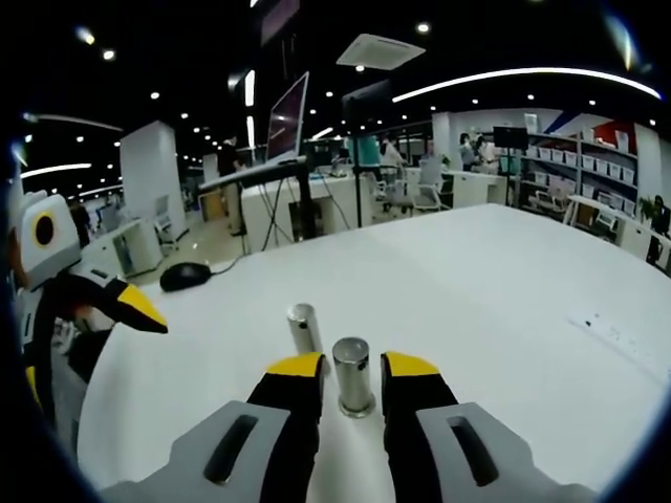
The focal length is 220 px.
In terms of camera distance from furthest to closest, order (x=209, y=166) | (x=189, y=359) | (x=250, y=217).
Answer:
(x=209, y=166)
(x=250, y=217)
(x=189, y=359)

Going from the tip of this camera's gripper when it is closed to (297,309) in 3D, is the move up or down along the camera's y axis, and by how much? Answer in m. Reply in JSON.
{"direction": "up", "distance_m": 0.026}

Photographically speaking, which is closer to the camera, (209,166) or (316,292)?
(316,292)

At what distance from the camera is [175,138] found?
3.17m

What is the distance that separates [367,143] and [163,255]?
11.341ft

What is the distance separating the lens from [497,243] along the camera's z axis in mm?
378

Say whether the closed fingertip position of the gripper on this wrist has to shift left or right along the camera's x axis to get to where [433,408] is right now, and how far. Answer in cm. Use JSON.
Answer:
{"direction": "right", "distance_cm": 2.5}

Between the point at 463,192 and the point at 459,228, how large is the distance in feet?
9.94

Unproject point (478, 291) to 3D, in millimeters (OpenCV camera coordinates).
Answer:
(167, 45, 244)

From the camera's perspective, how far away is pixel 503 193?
2.91m

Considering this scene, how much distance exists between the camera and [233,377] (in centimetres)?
15.5

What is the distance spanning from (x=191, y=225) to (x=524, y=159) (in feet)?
24.89

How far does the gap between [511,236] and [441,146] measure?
6289 millimetres

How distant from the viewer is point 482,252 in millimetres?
351

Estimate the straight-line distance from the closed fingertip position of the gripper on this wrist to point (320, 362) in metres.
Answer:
0.04

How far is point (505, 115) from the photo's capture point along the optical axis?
3514mm

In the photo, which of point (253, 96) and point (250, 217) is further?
point (253, 96)

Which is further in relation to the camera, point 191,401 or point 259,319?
point 259,319

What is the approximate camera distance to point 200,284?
0.32 metres

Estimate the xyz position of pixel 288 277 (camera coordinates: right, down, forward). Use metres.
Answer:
(-0.086, 0.031, 0.325)

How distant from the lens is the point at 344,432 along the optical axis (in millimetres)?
113

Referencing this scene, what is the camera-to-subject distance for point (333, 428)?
0.12 metres

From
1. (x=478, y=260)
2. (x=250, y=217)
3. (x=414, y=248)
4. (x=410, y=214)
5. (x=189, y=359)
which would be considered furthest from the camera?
(x=410, y=214)

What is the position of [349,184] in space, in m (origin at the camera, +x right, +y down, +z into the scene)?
(0.028, -0.650, 1.956)

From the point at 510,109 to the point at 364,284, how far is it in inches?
238.52

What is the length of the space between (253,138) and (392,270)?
569.1 centimetres

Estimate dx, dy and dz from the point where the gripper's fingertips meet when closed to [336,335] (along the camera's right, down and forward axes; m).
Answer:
(-0.014, 0.015, 0.079)
